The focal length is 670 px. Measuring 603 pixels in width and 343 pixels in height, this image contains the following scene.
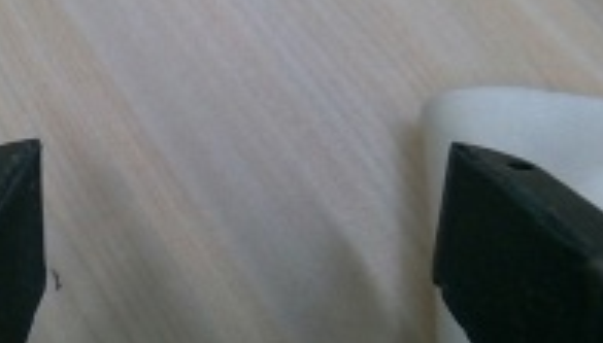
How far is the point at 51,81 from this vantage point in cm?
12.8

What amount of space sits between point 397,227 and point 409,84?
30 millimetres

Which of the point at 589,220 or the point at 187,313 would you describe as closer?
the point at 589,220

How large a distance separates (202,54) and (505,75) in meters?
0.06

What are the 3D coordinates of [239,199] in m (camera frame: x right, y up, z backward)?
(-0.012, -0.005, -0.128)

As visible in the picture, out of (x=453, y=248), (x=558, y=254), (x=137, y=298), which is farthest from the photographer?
(x=137, y=298)

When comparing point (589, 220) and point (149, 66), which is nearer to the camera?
point (589, 220)

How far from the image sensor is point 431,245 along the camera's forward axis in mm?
133

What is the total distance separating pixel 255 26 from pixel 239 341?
6.3cm

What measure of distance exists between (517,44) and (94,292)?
0.327 feet

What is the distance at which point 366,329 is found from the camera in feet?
0.41

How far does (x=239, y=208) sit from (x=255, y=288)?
1.5 cm

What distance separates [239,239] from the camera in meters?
0.13

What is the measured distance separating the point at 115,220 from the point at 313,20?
0.06 meters

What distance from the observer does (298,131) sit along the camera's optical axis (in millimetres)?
134

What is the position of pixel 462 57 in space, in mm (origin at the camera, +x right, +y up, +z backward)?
(32, 24, -146)

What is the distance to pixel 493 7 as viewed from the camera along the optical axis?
5.95 inches

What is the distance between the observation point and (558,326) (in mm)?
76

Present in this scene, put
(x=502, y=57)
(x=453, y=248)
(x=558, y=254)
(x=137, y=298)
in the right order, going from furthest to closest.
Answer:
(x=502, y=57) → (x=137, y=298) → (x=453, y=248) → (x=558, y=254)

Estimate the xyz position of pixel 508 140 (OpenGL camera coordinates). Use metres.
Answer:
(0.036, 0.006, -0.129)

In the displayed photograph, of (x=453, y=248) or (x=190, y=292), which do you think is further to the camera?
(x=190, y=292)

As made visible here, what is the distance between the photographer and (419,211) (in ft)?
0.44

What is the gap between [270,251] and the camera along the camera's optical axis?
126mm
